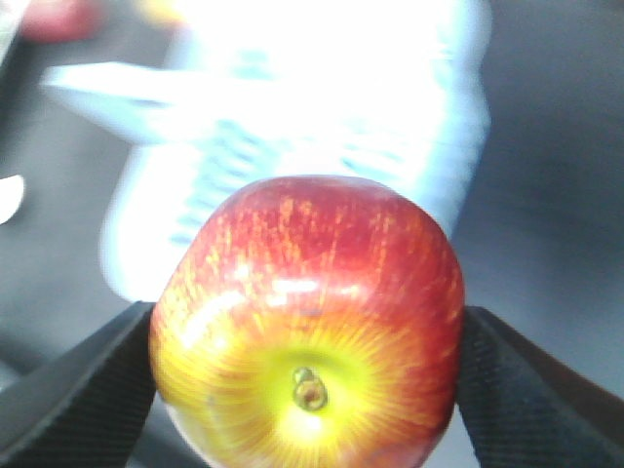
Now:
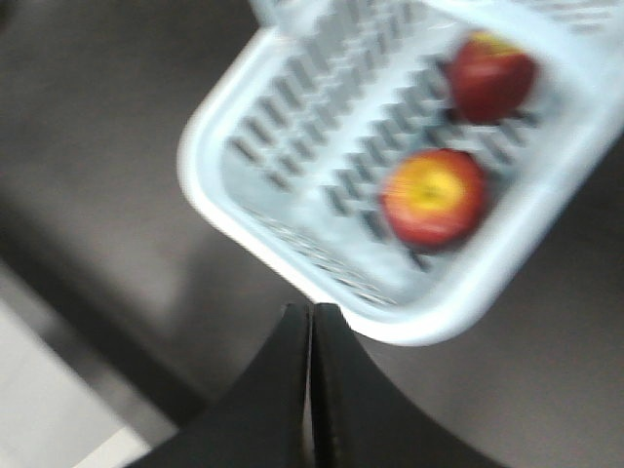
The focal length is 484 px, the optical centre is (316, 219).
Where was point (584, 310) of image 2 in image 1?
[579, 312]
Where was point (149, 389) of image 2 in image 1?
out of view
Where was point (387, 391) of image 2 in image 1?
on the gripper
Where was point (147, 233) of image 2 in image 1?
hidden
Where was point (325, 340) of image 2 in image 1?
on the gripper
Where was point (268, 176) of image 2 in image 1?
hidden
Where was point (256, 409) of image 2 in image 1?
on the gripper
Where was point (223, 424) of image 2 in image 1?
on the gripper
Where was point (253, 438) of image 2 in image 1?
on the gripper
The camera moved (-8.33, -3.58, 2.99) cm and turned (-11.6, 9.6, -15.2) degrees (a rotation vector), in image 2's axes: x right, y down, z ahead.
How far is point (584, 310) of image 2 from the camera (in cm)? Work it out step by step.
In image 1: (579, 312)
Lens distortion: small
Corrected for the turn = (579, 312) rotated by (11.6, -9.6, 15.2) degrees = (459, 260)
Disparity in x = 459 - 584 = -125 px
Pixels from centre = 459 - 316 = 143 px
Depth = (focal length * move right - pixels from centre * move ahead) / disparity = (484 * (-8.33) - 143 * 2.99) / (-125) = (-4031.72 - 427.57) / (-125) = -4459.29 / (-125) = 35.7 cm
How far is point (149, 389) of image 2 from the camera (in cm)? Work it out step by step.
In image 1: out of view, so can't triangulate
Depth by eye ≈ 37.2 cm
